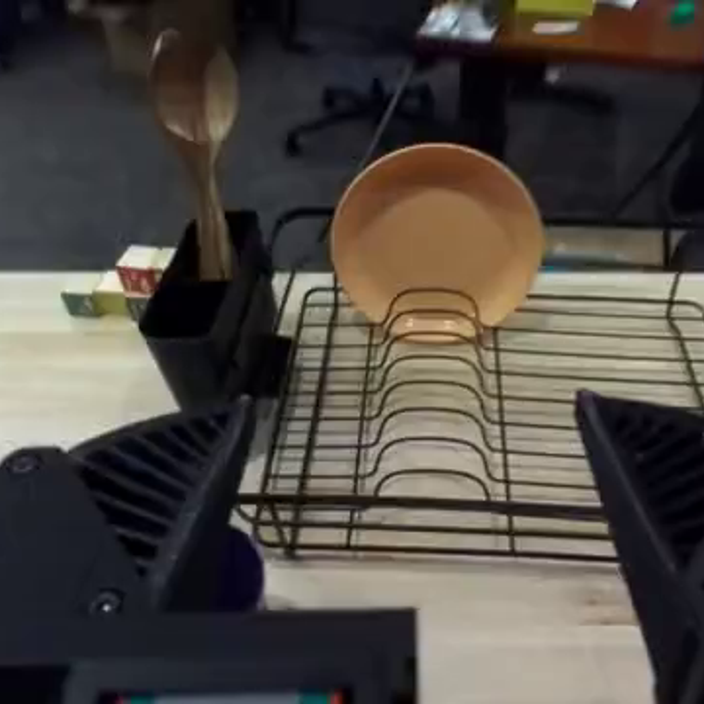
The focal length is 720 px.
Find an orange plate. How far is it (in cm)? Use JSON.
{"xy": [437, 233], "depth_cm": 60.3}
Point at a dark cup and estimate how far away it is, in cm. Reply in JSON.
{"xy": [237, 568], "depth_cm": 38.7}
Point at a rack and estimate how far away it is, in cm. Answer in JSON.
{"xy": [505, 423], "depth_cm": 57.2}
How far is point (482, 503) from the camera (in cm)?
44.3
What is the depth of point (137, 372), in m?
0.612
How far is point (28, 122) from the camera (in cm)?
288.3
